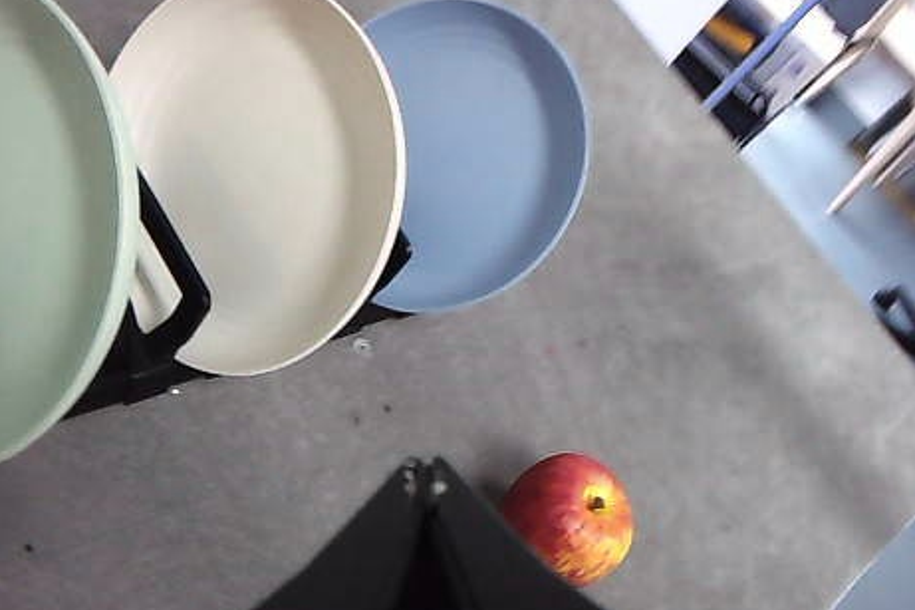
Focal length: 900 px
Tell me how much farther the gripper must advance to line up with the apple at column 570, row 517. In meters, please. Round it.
around 0.31m
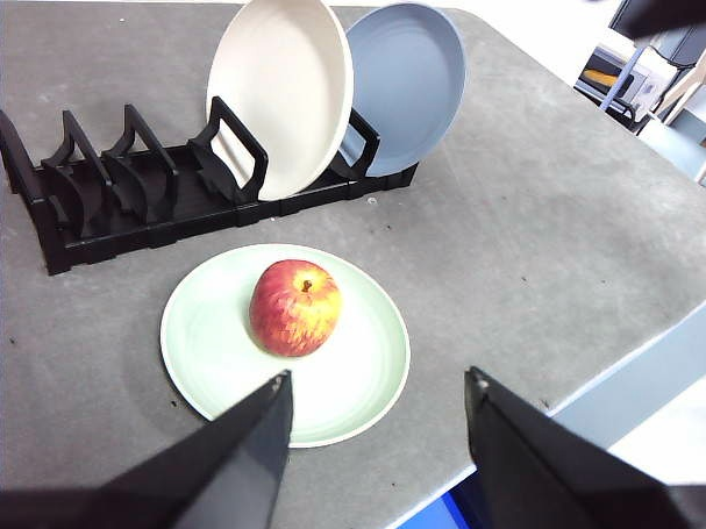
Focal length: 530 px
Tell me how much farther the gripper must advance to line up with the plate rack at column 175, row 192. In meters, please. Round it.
around 0.34m
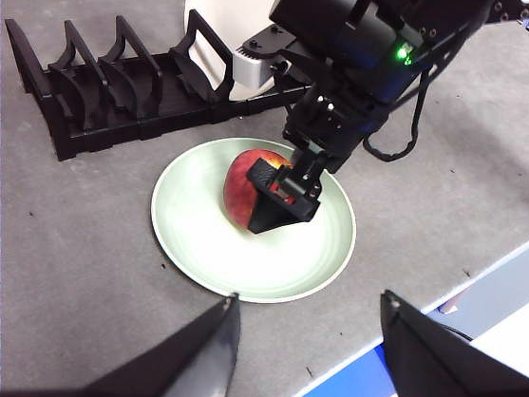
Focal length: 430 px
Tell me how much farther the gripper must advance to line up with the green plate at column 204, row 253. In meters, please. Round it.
around 0.25m
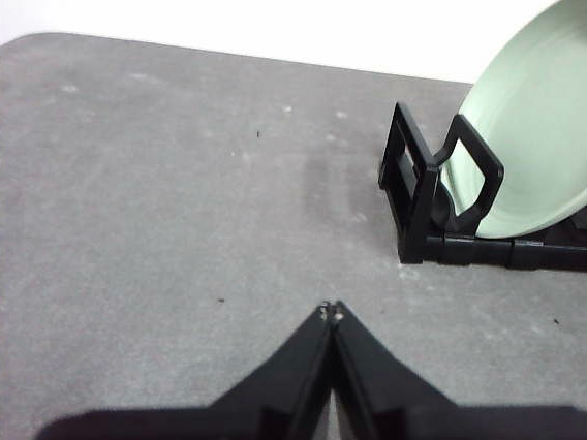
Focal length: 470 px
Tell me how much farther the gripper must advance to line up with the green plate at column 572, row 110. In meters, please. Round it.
around 0.23m
